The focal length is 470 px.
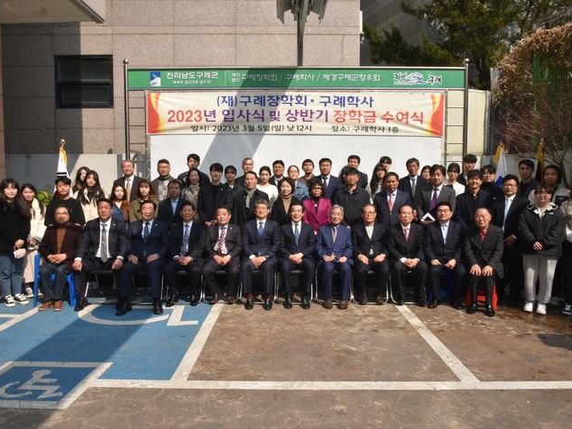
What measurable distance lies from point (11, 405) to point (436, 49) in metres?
15.4

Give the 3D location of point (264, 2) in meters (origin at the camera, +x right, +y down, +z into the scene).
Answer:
(-0.51, -4.92, 10.87)

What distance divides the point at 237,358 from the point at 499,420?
7.09ft

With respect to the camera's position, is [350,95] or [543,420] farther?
[350,95]

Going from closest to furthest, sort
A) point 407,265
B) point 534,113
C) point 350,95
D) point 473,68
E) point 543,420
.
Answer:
point 543,420, point 407,265, point 350,95, point 534,113, point 473,68

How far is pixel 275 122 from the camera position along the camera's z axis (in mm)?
7952

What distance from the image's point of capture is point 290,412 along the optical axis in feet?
10.8

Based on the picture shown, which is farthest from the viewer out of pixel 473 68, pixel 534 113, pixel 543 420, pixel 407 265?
pixel 473 68

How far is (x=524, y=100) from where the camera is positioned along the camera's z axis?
1071 cm

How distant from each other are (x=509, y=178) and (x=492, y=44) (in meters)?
11.3

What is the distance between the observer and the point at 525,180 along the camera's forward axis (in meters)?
6.48

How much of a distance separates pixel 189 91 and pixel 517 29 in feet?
45.4

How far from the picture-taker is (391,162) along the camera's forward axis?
784 cm

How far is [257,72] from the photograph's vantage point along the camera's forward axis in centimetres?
784

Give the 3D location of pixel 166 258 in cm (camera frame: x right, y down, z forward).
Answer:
(-161, 60, 630)

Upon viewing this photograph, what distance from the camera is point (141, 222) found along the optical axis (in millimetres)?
6341

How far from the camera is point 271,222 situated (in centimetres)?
632

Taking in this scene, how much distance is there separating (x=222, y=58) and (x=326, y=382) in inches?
353

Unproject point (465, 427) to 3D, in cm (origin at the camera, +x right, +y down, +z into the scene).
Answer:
(118, 141, 311)

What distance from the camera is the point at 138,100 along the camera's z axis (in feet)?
35.2

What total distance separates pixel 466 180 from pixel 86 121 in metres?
8.53

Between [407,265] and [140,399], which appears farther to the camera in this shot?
[407,265]

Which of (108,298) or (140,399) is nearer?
(140,399)
